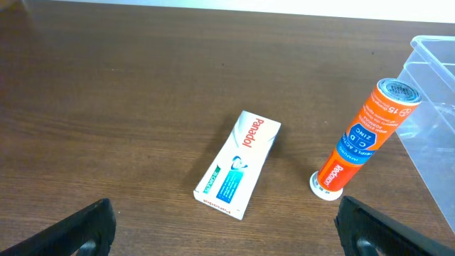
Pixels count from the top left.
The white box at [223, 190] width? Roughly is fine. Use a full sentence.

The real-world width of the white box at [223, 190] is close to 5 cm.

